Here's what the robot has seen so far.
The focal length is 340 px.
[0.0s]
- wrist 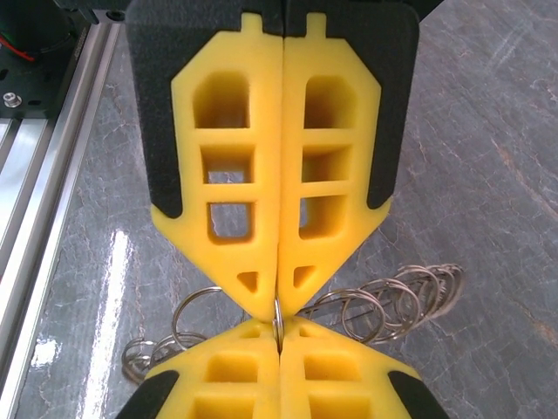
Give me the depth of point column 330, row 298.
About 0.256 m.
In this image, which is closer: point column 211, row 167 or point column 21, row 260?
Point column 211, row 167 is closer to the camera.
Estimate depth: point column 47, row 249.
The depth is 0.251 m.
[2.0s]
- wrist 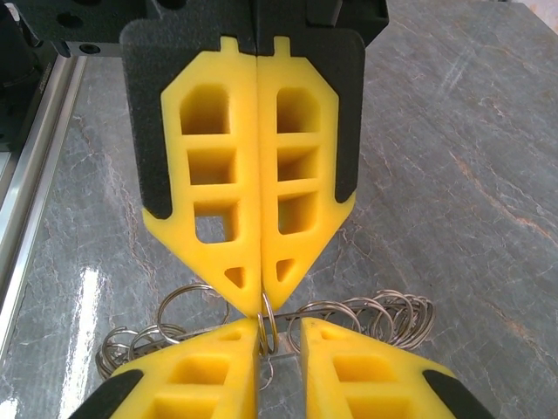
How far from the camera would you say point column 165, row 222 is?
0.075 m, roughly.
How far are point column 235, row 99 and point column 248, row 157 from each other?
It comes to 0.013 m.
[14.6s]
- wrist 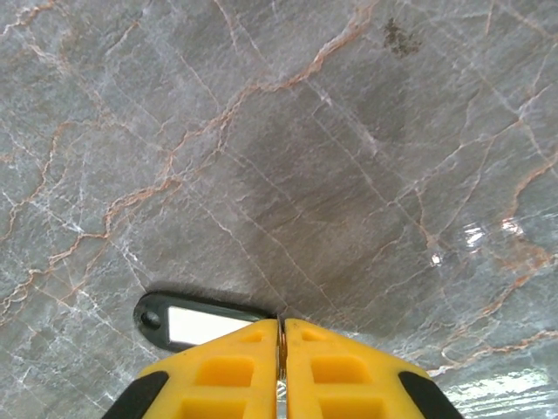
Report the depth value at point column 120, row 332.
Its depth is about 0.112 m.
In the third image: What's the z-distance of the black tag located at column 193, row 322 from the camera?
Roughly 0.104 m from the viewpoint.
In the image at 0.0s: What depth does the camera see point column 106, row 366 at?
That's 0.216 m.
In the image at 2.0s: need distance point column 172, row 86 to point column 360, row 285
I get 0.231 m.
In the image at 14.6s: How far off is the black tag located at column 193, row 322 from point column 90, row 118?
Straight line: 0.066 m.
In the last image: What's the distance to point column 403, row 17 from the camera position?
Roughly 0.074 m from the viewpoint.
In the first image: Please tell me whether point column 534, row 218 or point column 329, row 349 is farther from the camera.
My answer is point column 534, row 218.
